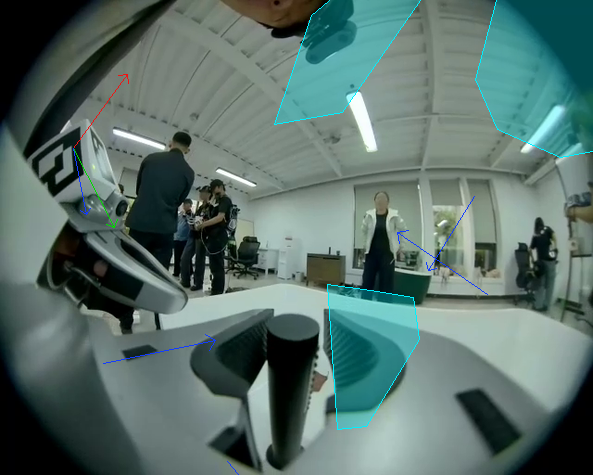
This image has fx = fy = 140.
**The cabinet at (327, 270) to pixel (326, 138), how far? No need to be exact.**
The vector from the cabinet at (327, 270) to pixel (326, 138) has a length of 2.5 m.

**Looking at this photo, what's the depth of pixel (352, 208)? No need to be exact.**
In this image, the depth of pixel (352, 208) is roughly 3.2 m.

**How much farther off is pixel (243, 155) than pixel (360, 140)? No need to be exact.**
Pixel (243, 155) is farther from the camera than pixel (360, 140) by 0.7 m.

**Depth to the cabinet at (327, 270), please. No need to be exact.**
The camera's distance to the cabinet at (327, 270) comes out to 2.8 m.

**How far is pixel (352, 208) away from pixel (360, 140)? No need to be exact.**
In the real scene, pixel (352, 208) and pixel (360, 140) are separated by 1.5 m, point to point.

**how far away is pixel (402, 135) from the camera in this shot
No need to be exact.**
Pixel (402, 135) appears at a camera distance of 1.7 m.

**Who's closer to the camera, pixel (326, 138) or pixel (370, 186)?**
Between pixel (326, 138) and pixel (370, 186), the one that comes first in depth is pixel (326, 138).

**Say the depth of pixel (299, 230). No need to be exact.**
Pixel (299, 230) is at a depth of 3.9 m.

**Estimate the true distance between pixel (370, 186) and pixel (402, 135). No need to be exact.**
The direct distance between pixel (370, 186) and pixel (402, 135) works out to 1.4 m.

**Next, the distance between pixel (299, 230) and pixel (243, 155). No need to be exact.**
Measured in 3D, the distance from pixel (299, 230) to pixel (243, 155) is 2.4 m.

